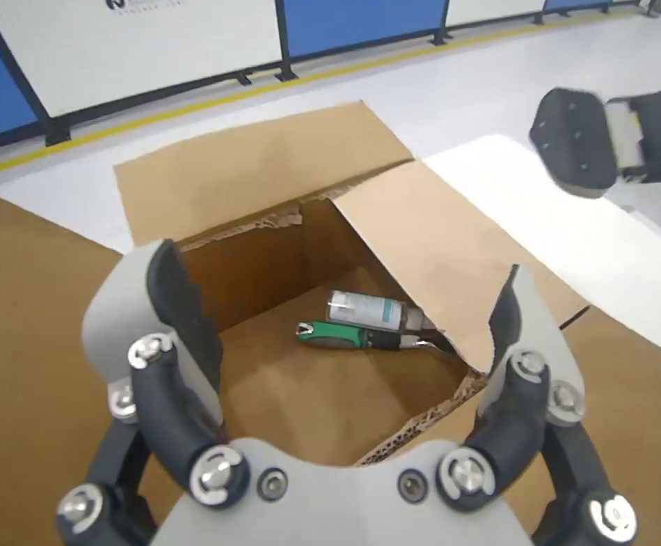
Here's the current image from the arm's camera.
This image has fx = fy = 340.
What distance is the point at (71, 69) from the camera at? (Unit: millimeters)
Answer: 1722 mm
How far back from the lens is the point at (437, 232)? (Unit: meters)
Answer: 0.309 m
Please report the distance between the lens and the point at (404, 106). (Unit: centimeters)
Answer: 206.5 cm
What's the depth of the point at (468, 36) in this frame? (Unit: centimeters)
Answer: 281.4 cm
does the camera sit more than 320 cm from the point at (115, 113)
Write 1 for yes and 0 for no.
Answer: 0
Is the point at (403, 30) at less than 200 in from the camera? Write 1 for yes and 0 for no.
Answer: 1
